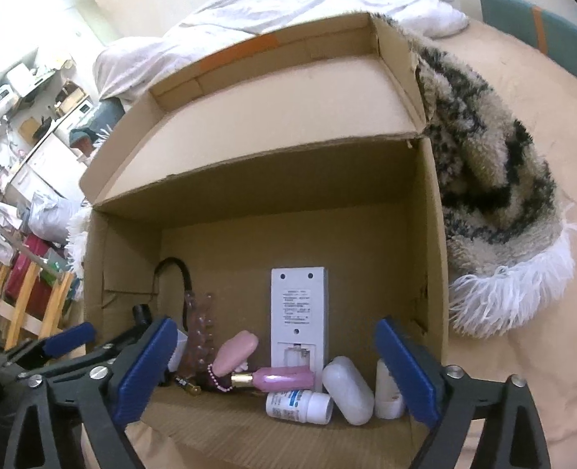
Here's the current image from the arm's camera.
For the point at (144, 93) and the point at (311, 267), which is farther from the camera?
the point at (144, 93)
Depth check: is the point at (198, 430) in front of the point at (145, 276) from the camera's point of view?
yes
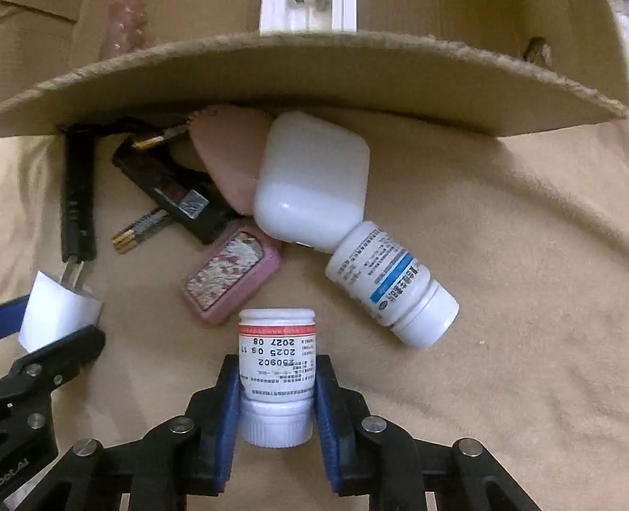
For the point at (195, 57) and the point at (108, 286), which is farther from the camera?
the point at (108, 286)
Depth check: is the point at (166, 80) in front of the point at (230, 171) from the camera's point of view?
yes
